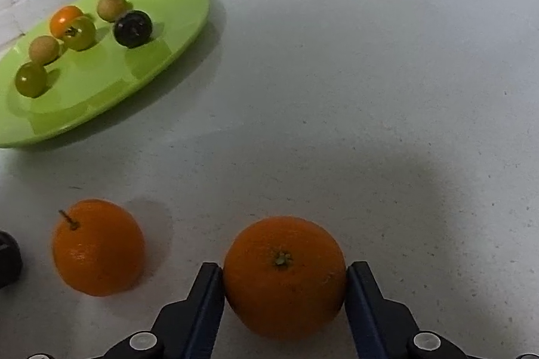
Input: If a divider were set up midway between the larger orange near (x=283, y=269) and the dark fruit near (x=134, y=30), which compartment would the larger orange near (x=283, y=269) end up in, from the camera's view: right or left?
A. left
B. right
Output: B
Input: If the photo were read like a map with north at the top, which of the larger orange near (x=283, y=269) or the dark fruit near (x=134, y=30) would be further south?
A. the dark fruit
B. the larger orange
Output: B
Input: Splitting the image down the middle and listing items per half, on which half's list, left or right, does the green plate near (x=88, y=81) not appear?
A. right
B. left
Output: A
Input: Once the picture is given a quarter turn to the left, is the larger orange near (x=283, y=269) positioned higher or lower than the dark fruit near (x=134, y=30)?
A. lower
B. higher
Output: B
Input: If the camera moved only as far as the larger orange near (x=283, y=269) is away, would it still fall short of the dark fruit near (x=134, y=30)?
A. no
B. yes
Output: B
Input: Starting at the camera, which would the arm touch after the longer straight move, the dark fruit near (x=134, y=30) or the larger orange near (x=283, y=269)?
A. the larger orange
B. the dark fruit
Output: B
